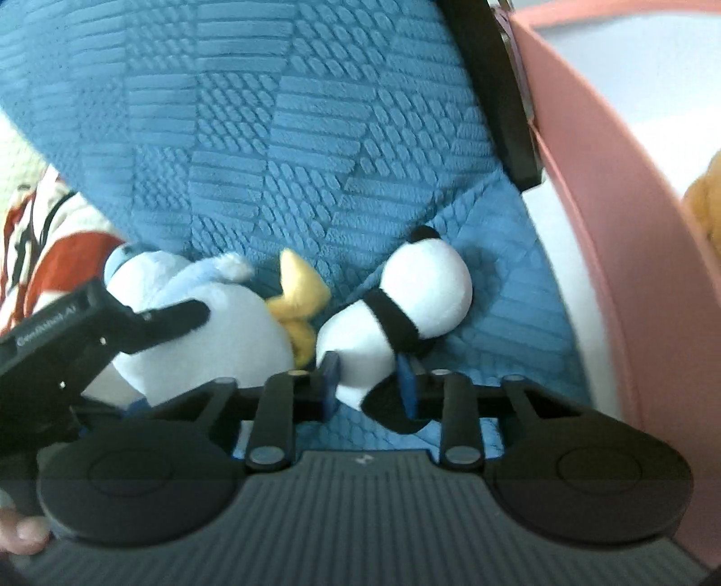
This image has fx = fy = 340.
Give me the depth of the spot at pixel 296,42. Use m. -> 0.14 metres or so.
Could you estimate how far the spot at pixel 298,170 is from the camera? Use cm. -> It's 21 centimetres away.
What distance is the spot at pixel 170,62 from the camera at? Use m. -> About 0.13 metres.
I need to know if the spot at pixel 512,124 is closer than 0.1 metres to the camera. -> No.
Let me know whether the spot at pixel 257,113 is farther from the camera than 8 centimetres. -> Yes.
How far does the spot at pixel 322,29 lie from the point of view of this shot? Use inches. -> Its depth is about 5 inches.
